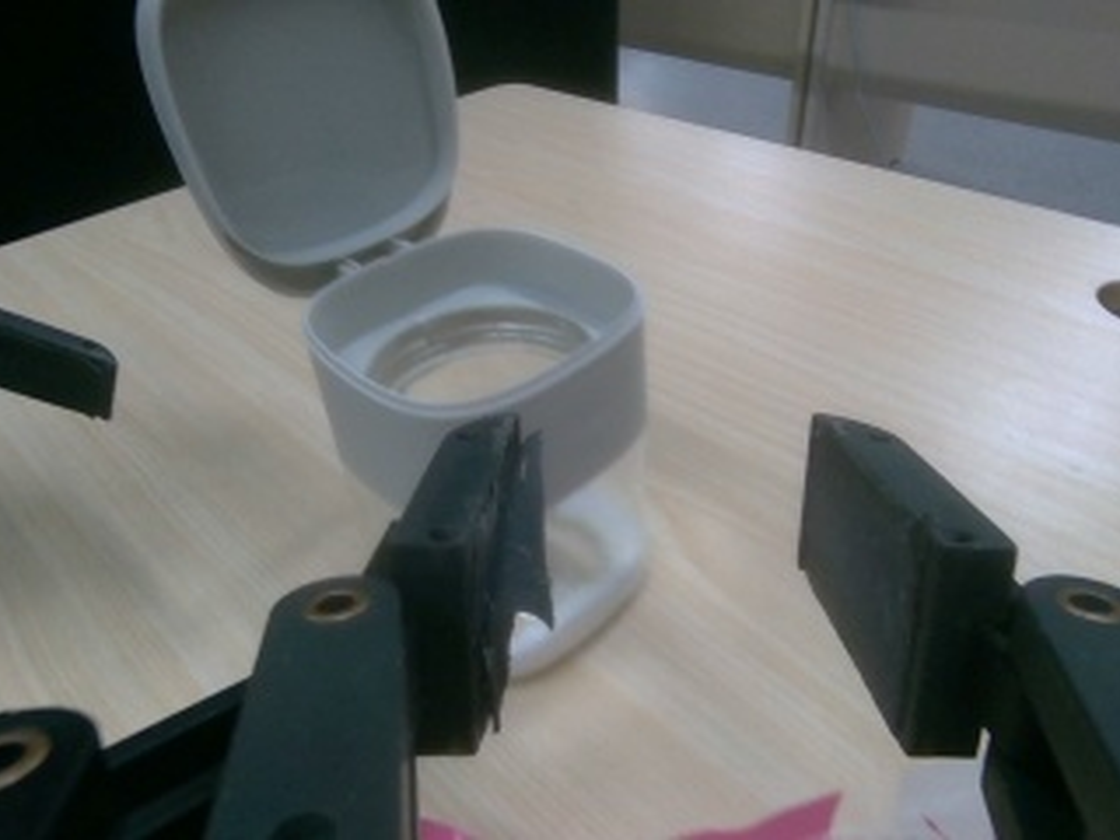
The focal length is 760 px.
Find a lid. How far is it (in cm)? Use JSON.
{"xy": [299, 85], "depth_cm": 18.5}
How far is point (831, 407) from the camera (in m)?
0.312
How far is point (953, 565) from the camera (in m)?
0.071
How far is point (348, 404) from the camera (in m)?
0.170
